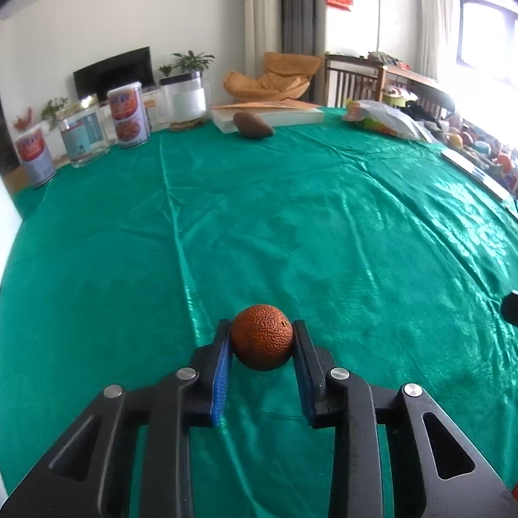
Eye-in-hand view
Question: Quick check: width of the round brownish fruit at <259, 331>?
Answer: 2.7 centimetres

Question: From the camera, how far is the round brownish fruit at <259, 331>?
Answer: 10.0 centimetres

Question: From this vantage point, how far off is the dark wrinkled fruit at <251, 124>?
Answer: 34.1 centimetres

